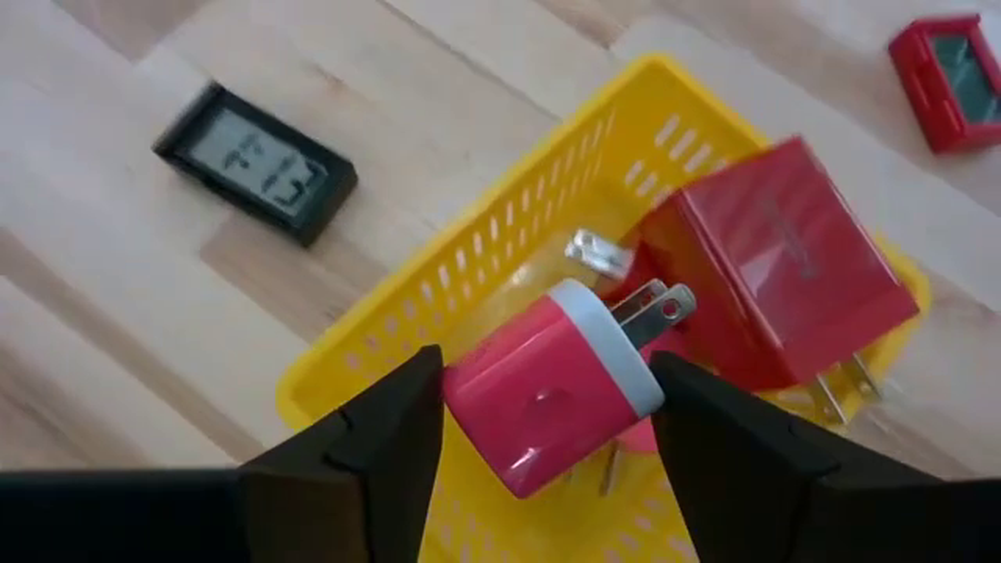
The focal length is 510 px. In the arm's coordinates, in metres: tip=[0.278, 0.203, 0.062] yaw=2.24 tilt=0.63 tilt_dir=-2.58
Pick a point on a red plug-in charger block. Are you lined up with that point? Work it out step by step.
Red plug-in charger block: pixel (774, 266)
Where the gripper would land, going straight down: (551, 371)
Offset right in the image ≈ 0.057 m
Offset up in the image ≈ 0.027 m
Image right, in the arm's axes = (cos(yaw), sin(yaw)) = (cos(2.24), sin(2.24)) = (-0.620, 0.784)
Image up, in the arm's axes = (-sin(yaw), cos(yaw)) = (-0.784, -0.620)
Move = offset right * image right + offset up * image up = 0.057 * (-0.620, 0.784) + 0.027 * (-0.784, -0.620) = (-0.057, 0.028) m
Target = tip + move = (0.278, 0.203) + (-0.057, 0.028) = (0.221, 0.231) m
Length of the move = sqrt((-0.057)^2 + 0.028^2) = 0.064 m
Lined up (within 0.02 m)? 0.064 >= 0.02, so no
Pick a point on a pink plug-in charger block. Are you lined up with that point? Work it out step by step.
Pink plug-in charger block: pixel (540, 393)
Where the gripper would land, going straight down: (551, 371)
Offset right in the image ≈ -0.005 m
Offset up in the image ≈ -0.005 m
Image right, in the arm's axes = (cos(yaw), sin(yaw)) = (cos(2.24), sin(2.24)) = (-0.620, 0.784)
Image up, in the arm's axes = (-sin(yaw), cos(yaw)) = (-0.784, -0.620)
Move = offset right * image right + offset up * image up = -0.005 * (-0.620, 0.784) + (-0.005) * (-0.784, -0.620) = (0.007, -0.001) m
Target = tip + move = (0.278, 0.203) + (0.007, -0.001) = (0.285, 0.202) m
Length of the move = sqrt(0.007^2 + (-0.001)^2) = 0.007 m
Lined up (within 0.02 m)? 0.007 < 0.02, so yes
